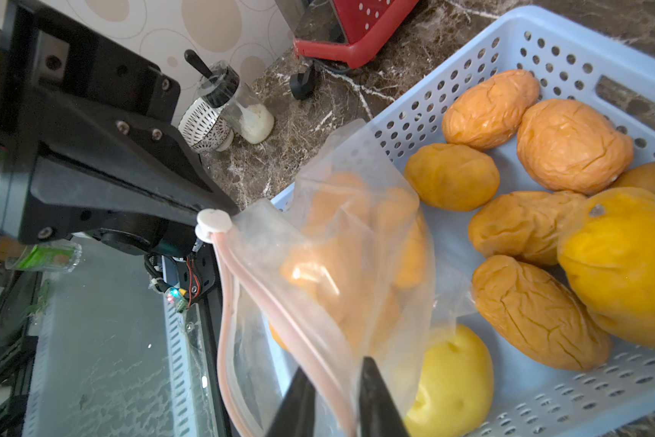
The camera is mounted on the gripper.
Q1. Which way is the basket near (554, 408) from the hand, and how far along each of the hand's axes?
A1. right by 0.136 m, down by 0.078 m and forward by 0.034 m

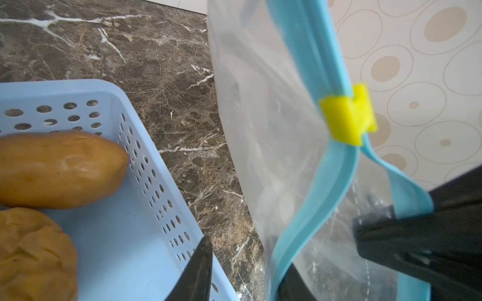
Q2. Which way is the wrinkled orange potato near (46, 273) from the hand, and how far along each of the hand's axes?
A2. left by 0.124 m, down by 0.027 m and forward by 0.001 m

